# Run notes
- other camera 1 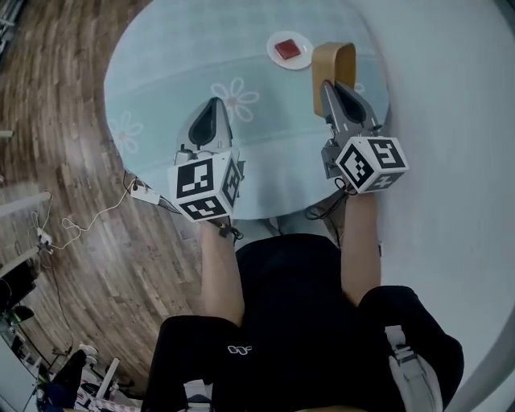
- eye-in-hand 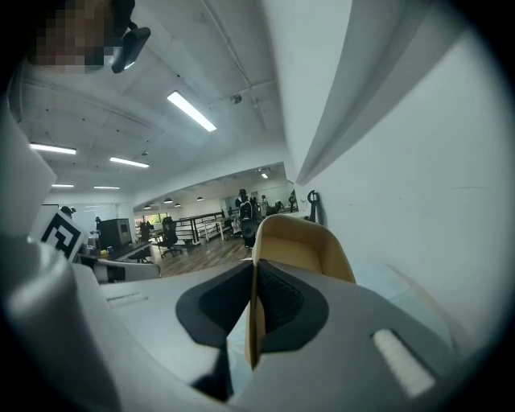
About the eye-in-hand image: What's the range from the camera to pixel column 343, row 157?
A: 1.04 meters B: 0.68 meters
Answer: B
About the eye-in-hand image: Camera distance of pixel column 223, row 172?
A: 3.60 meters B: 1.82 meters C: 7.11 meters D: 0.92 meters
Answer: A
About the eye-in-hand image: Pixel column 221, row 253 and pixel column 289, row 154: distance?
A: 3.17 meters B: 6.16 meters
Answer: A
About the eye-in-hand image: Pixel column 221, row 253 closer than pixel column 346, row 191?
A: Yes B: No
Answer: B
